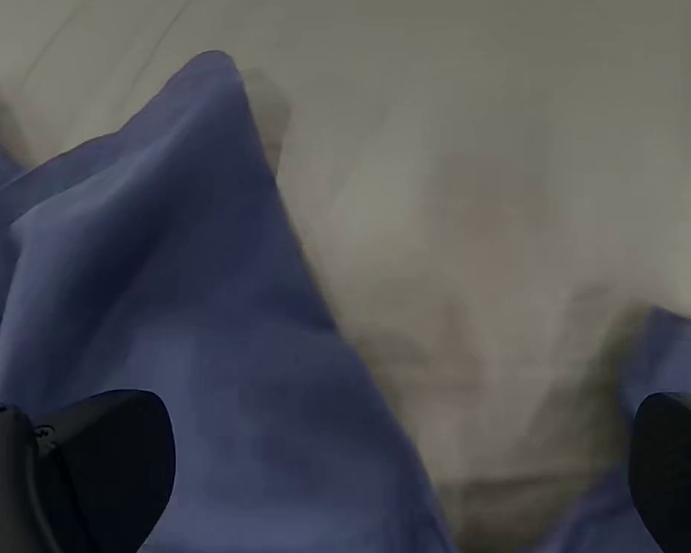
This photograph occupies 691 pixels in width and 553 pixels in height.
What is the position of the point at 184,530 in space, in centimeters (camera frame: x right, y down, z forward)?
(-6.4, 10.0, 14.2)

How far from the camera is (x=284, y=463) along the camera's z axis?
123 millimetres

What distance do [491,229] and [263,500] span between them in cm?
11.8

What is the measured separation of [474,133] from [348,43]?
80 millimetres

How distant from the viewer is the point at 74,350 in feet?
0.505

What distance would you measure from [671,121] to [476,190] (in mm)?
108

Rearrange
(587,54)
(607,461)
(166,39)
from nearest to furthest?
(607,461) → (587,54) → (166,39)

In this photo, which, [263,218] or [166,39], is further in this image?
[166,39]

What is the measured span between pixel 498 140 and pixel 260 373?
126 millimetres

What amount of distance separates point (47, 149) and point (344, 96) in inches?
6.36

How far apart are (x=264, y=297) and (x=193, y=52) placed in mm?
143

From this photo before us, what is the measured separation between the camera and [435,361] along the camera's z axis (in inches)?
5.19

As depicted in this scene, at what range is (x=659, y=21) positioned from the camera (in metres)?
0.168

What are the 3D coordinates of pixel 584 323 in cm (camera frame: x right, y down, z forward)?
(7.9, 1.9, 12.8)

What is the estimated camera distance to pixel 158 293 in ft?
0.485

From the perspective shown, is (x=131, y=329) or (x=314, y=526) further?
(x=131, y=329)

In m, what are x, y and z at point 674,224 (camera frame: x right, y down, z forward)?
(0.129, -0.015, 0.132)

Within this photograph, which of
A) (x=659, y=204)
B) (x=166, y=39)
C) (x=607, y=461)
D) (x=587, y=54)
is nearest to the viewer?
(x=607, y=461)

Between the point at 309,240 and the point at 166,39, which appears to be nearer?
the point at 309,240

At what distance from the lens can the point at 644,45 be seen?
6.41 inches

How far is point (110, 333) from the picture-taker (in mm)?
177

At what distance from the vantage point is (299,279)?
14.5cm

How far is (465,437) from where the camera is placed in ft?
0.404
